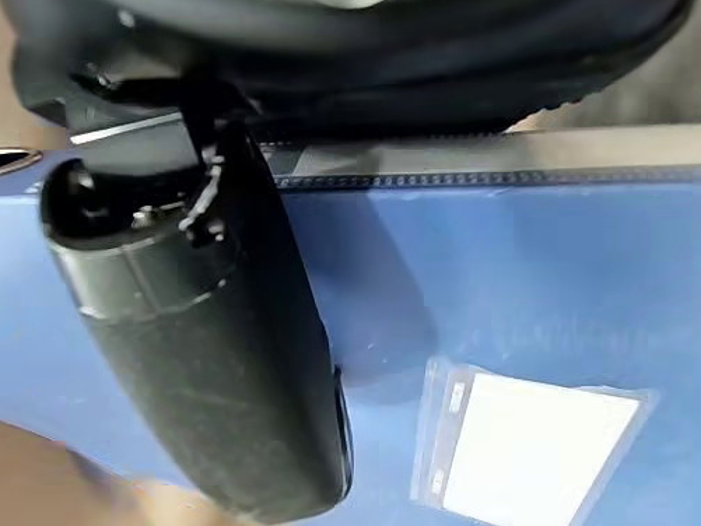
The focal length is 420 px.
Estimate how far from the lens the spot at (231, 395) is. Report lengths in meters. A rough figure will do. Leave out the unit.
0.07

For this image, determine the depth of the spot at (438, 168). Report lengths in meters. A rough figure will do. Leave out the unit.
0.09

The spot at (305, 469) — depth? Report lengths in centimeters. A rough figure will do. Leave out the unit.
9

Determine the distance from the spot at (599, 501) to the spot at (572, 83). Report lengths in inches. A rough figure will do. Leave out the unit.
5

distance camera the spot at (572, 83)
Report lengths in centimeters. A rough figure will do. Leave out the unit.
7

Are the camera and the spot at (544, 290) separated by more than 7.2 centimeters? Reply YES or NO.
YES.

